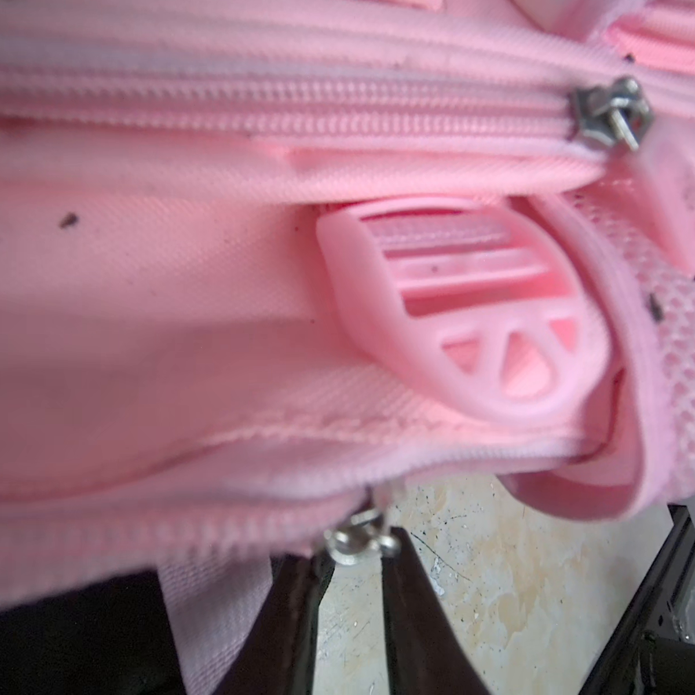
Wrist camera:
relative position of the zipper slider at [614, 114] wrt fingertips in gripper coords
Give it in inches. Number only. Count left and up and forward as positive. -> [-1.9, 3.5, 0.6]
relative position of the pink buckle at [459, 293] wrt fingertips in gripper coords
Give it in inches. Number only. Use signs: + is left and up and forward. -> [-0.8, 2.5, 0.1]
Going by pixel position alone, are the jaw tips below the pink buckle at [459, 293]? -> yes
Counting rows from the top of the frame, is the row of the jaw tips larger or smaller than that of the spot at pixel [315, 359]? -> larger
